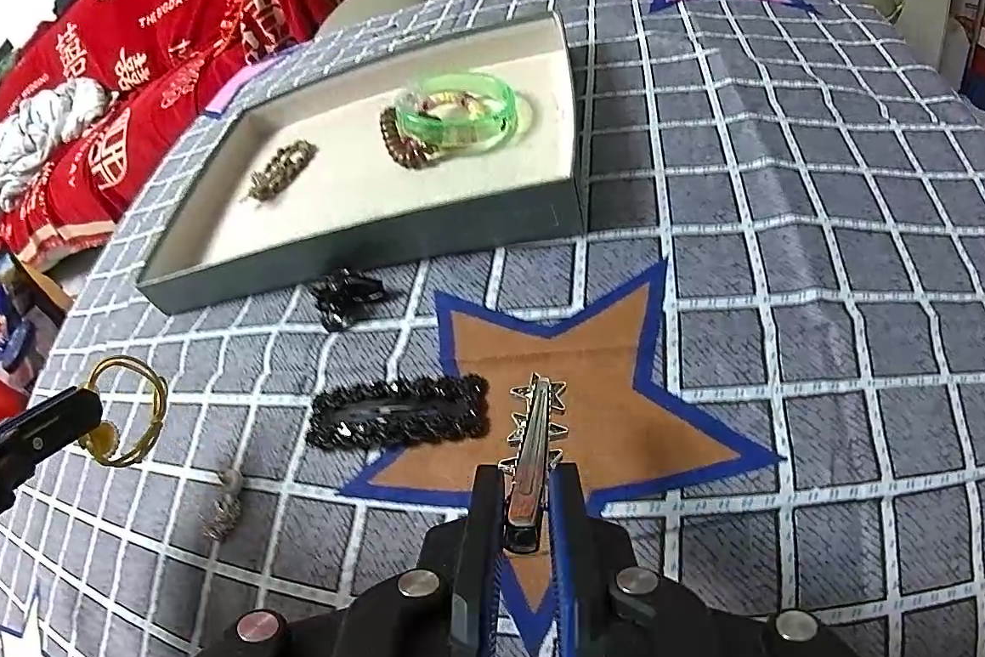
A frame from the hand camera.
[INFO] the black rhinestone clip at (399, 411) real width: 2.8 cm
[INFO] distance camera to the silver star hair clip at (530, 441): 13.6 cm
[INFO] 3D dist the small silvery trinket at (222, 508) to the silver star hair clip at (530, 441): 16.8 cm
